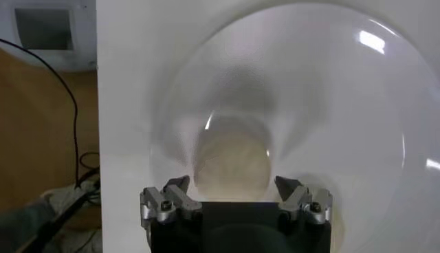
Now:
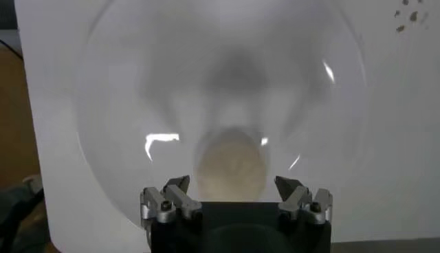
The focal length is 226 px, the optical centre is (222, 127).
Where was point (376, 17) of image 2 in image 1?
out of view
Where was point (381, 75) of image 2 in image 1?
out of view
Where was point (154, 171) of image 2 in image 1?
hidden
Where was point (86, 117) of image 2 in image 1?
[159, 161]
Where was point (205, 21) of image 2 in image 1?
[285, 70]
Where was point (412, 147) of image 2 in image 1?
out of view
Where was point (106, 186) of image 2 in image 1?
hidden
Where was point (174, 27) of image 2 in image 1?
[254, 74]
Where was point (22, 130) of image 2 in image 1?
[45, 145]
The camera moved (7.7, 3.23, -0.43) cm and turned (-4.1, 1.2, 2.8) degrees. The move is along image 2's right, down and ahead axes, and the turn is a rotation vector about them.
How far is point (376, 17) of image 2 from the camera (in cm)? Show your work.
Match in image 1: out of view, so can't triangulate
Estimated depth ≈ 25.5 cm
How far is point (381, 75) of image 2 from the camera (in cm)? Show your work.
Match in image 1: out of view, so can't triangulate
Estimated depth ≈ 26.7 cm
